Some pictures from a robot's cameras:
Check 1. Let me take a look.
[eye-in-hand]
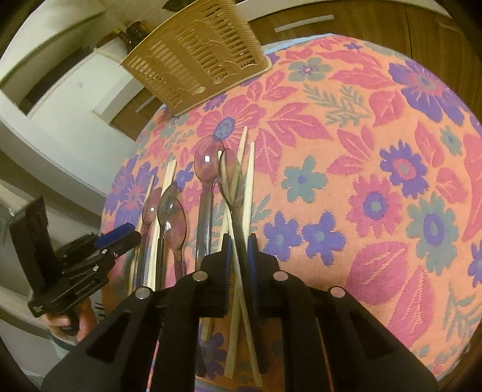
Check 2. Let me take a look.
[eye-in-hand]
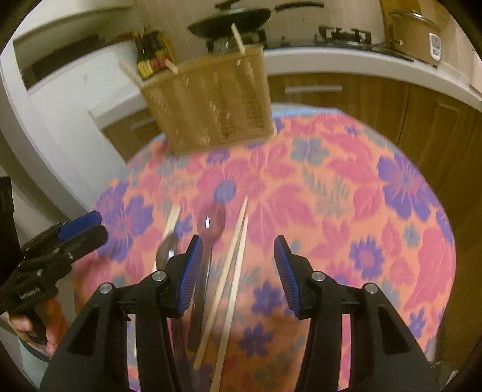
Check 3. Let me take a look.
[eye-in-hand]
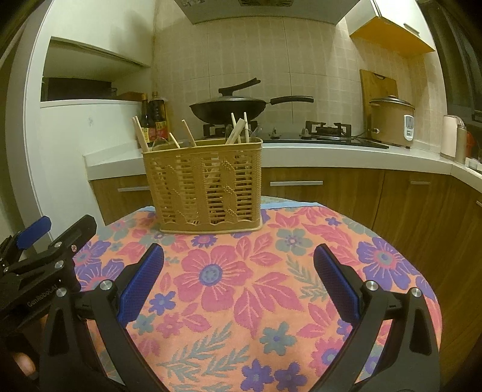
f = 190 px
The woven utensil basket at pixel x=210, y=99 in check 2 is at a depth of 23.3 cm.
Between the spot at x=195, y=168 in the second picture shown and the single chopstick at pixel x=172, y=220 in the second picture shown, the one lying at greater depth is the spot at x=195, y=168 in the second picture shown.
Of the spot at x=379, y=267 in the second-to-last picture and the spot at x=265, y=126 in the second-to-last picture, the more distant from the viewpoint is the spot at x=265, y=126 in the second-to-last picture.
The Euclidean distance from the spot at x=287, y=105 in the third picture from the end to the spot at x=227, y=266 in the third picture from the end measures 16.5 cm.
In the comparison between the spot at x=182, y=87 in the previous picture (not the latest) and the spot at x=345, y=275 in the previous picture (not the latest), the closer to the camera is the spot at x=345, y=275 in the previous picture (not the latest).
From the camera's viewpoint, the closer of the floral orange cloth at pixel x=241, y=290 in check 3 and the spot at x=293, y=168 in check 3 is the floral orange cloth at pixel x=241, y=290 in check 3.
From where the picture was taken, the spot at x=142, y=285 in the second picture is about 6.7 cm away.
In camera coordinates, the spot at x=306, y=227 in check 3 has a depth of 30.5 cm.
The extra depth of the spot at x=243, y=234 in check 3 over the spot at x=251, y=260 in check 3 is 5.8 cm.
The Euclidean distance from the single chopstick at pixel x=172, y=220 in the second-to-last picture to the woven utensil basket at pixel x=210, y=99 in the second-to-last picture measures 17.4 cm.
